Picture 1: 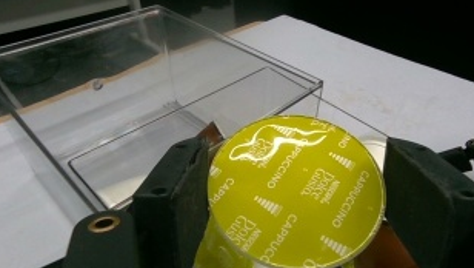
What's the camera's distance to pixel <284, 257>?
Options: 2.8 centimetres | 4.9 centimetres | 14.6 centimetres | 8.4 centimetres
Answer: 8.4 centimetres
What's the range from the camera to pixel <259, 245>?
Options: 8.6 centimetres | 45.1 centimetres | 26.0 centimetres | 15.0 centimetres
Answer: 8.6 centimetres
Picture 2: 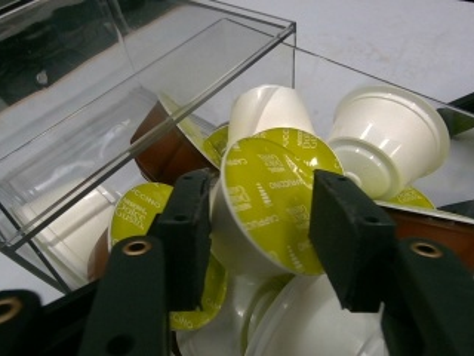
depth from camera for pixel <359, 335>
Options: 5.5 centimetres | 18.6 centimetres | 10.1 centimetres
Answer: 10.1 centimetres
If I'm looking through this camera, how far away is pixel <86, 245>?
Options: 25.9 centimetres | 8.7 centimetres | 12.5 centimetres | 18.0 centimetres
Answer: 12.5 centimetres
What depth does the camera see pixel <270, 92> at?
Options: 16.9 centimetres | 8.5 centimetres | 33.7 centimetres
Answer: 16.9 centimetres
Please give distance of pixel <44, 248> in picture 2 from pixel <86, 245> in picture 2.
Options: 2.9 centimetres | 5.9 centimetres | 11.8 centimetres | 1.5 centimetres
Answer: 1.5 centimetres
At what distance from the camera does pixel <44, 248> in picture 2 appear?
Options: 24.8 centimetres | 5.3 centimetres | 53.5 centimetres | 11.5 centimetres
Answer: 11.5 centimetres
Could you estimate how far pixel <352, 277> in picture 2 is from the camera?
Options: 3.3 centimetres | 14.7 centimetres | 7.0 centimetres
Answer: 7.0 centimetres
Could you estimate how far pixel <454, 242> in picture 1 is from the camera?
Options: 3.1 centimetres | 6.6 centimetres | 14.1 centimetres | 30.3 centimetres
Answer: 6.6 centimetres
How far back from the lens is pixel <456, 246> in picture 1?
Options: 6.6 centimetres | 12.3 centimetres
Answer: 6.6 centimetres
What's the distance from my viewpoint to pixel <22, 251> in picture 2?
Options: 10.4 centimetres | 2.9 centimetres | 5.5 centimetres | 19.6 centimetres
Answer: 10.4 centimetres
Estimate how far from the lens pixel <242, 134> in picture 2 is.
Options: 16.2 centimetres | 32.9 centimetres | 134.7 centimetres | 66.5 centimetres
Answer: 16.2 centimetres
